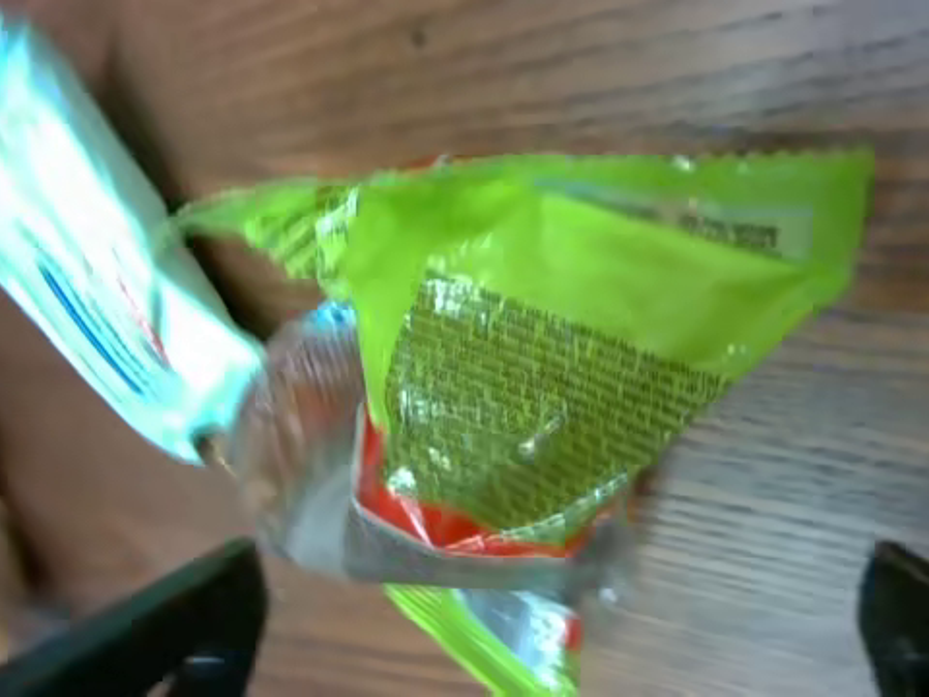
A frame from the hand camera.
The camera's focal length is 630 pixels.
Input: The green packet located at 575,289: still ahead of the fingertips after they advance 0.9 centimetres in the direction they face? True or false?
Output: true
Input: If the end effector should aim straight at the green packet located at 575,289, what in-plane move is needed? No need to be exact.
Output: 0 centimetres right and 4 centimetres up
